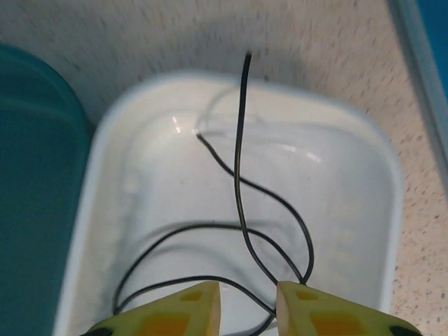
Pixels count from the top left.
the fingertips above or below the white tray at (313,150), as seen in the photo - below
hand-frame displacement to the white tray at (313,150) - 4.7 cm to the right, then 0.1 cm up, then 13.4 cm forward
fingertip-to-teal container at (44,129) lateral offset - 13.7 cm to the left
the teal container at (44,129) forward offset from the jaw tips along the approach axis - 12.7 cm
